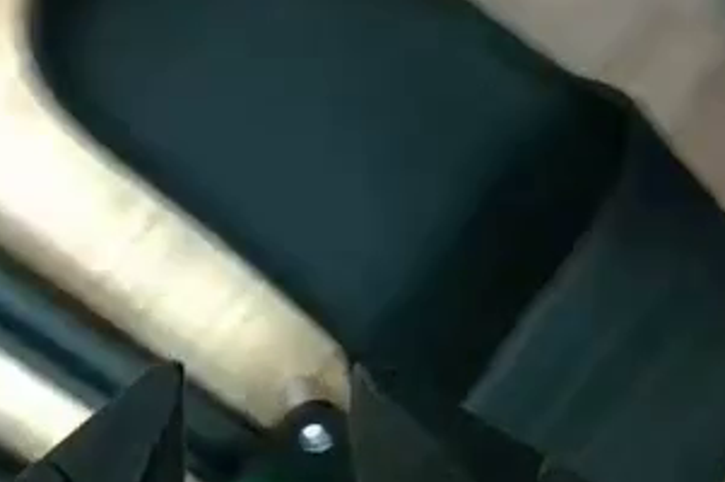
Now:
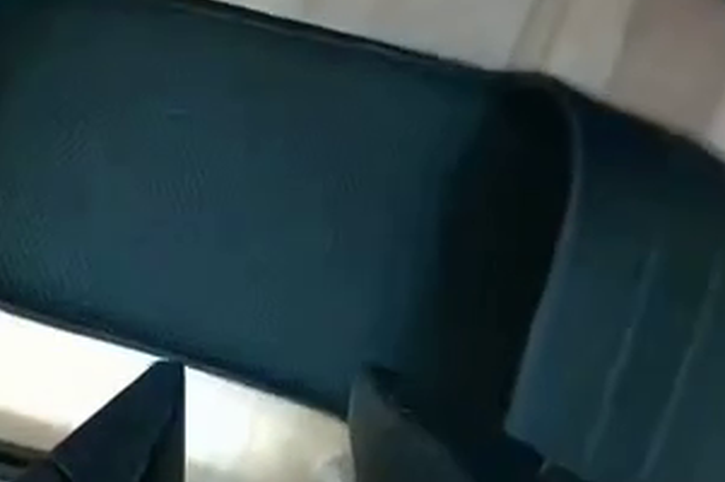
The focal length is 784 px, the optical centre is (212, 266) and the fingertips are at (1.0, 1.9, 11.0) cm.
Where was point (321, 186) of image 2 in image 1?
[393, 123]
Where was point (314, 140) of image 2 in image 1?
[403, 80]
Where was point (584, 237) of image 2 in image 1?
[598, 253]
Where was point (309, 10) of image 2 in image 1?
out of view
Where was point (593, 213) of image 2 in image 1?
[615, 234]
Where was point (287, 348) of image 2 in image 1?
[309, 257]
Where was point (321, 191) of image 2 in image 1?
[391, 127]
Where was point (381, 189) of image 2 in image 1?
[444, 144]
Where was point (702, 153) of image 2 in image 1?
[723, 213]
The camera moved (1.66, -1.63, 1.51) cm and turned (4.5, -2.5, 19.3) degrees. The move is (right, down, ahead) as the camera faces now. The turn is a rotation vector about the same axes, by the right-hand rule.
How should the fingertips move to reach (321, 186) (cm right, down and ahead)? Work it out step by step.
Match in image 1: (393, 123)
Lens distortion: small
Without the rotation = (393, 123) rotated by (-4.5, 2.5, -19.3) degrees = (379, 127)
Shift in y = 127 - 186 = -59 px
Pixels from centre = 127 - 266 = -139 px
Depth = (focal length * move down - pixels from centre * move ahead) / shift = (784 * (-1.63) - (-139) * 1.51) / (-59) = (-1277.92 - (-209.89)) / (-59) = -1068.03 / (-59) = 18.1 cm
Right of the camera = (x - centre x) * depth / focal length = (321 - 212) * 18.1 / 784 = 2.5 cm
Down from the camera = (y - centre y) * depth / focal length = (186 - 266) * 18.1 / 784 = -1.8 cm
From the fingertips = (right, down, depth) - fingertips = (2.5, -1.8, 18.1) - (1.0, 1.9, 11.0) = (1.5, -3.7, 7.1) cm
Is that point where the fingertips would close? no
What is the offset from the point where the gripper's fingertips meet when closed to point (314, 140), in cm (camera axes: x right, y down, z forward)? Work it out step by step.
Match in image 1: (403, 80)
Lens distortion: small
Without the rotation = (403, 80) rotated by (-4.5, 2.5, -19.3) degrees = (373, 84)
Shift in x = 373 - 314 = 59 px
Pixels from centre = 373 - 212 = 161 px
Depth = (focal length * move right - pixels from centre * move ahead) / shift = (784 * 1.66 - 161 * 1.51) / 59 = (1301.44 - 243.11) / 59 = 1058.33 / 59 = 17.9 cm
Right of the camera = (x - centre x) * depth / focal length = (314 - 212) * 17.9 / 784 = 2.3 cm
Down from the camera = (y - centre y) * depth / focal length = (140 - 266) * 17.9 / 784 = -2.9 cm
From the fingertips = (right, down, depth) - fingertips = (2.3, -2.9, 17.9) - (1.0, 1.9, 11.0) = (1.3, -4.8, 6.9) cm
Is that point where the fingertips would close? no
